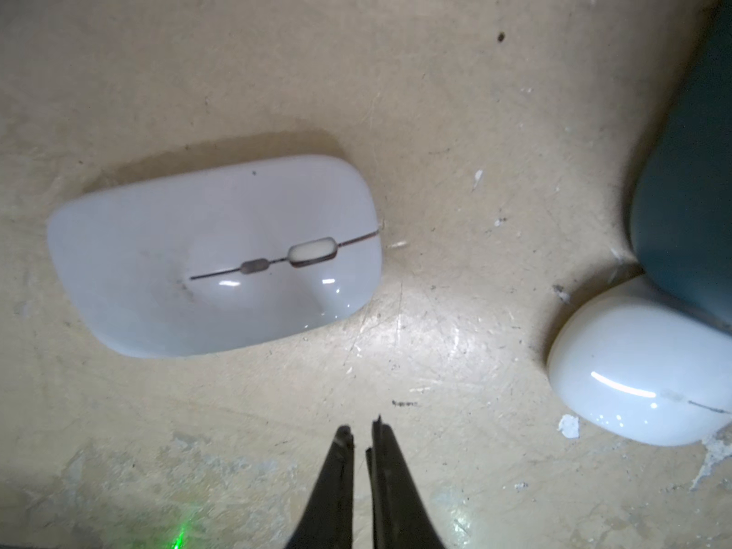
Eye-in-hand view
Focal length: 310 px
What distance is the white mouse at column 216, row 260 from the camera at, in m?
~0.094 metres

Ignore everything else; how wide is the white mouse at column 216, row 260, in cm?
~5.6 centimetres

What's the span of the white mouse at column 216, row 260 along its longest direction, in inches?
~4.0 inches

